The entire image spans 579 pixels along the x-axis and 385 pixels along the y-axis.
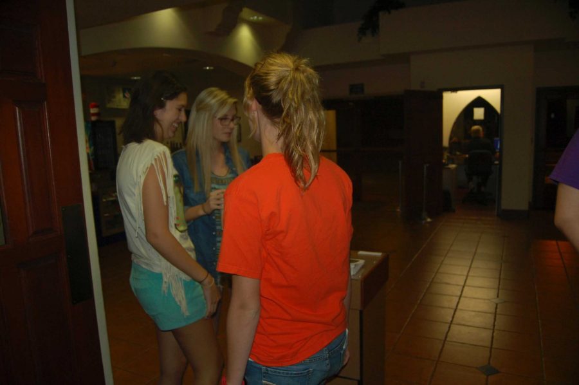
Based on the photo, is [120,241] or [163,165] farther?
[120,241]

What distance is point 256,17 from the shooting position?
7.21m

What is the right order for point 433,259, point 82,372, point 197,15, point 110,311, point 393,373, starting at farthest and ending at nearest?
point 197,15 > point 433,259 > point 110,311 > point 393,373 > point 82,372

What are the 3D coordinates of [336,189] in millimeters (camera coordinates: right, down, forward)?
(134, -8, 1235)

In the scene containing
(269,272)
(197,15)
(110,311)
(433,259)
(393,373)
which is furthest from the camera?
(197,15)

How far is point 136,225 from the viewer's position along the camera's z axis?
5.04ft

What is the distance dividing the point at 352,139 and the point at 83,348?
8.18 meters

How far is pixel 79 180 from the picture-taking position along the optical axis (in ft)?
4.89

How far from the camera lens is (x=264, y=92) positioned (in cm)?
112

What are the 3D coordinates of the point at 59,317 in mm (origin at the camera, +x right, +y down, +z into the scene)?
(-766, 414, 1435)

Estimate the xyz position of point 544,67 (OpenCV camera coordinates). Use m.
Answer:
(4.40, -2.16, 7.43)

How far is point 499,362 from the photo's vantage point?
2.79m

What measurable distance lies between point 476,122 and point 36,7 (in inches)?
461

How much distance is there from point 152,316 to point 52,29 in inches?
40.8

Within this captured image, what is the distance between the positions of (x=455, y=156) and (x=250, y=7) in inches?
218

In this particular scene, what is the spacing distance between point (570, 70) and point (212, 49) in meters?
5.95

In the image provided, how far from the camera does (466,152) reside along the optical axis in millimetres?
8883

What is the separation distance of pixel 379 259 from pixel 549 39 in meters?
6.15

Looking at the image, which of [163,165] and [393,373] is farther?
[393,373]

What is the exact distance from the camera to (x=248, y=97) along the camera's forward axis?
3.92 feet

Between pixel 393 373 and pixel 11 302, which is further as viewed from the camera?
pixel 393 373

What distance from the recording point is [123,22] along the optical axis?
5.45 meters

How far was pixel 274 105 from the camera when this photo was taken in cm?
113
